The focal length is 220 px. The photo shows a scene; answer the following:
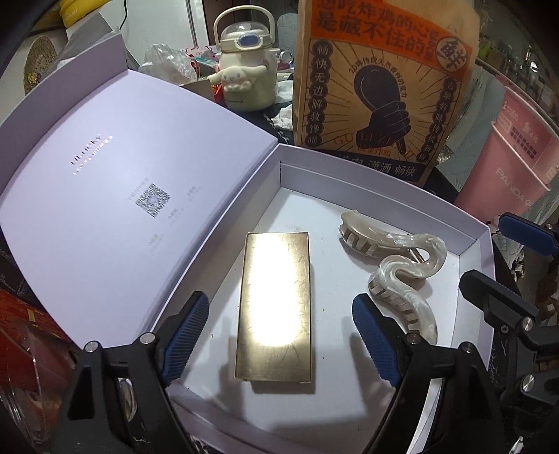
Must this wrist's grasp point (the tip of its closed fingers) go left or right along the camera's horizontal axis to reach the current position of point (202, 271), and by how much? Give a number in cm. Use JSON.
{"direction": "left", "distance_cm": 5.1}

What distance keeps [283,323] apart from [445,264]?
176mm

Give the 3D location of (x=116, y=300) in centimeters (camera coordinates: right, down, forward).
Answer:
(-9.6, 3.8, 9.6)

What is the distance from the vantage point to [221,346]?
0.145m

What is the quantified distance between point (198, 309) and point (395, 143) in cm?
20.2

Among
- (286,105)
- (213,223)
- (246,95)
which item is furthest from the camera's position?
(286,105)

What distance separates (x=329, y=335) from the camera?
147 millimetres

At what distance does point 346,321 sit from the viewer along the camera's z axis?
0.152 m

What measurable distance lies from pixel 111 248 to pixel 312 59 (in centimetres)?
18.5

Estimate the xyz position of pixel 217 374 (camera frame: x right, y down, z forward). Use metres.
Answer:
(-0.046, 0.104, 0.133)

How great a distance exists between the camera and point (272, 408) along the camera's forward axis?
11.9cm

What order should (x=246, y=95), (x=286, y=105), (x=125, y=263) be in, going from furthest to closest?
(x=286, y=105) > (x=246, y=95) > (x=125, y=263)

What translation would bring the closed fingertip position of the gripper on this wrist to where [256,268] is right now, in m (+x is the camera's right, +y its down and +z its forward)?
(-0.014, -0.014, 0.006)

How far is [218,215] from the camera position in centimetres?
13.8

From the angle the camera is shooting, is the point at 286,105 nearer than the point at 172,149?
No

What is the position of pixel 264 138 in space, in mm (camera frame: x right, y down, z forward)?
(-13, -86, 173)

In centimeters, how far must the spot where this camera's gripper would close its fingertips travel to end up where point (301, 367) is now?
4.9

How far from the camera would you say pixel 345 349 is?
0.460 feet

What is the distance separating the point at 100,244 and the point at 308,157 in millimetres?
176

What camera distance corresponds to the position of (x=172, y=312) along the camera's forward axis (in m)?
0.116

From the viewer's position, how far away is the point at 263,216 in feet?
0.668

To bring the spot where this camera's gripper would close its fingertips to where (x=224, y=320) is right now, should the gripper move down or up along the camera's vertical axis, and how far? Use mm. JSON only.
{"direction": "down", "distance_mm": 31}

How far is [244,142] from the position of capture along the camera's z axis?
0.164m

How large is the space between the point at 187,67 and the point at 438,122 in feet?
1.055

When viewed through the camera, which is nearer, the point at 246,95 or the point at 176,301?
the point at 176,301

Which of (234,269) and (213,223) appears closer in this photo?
(213,223)

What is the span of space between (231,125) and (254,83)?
16.1cm
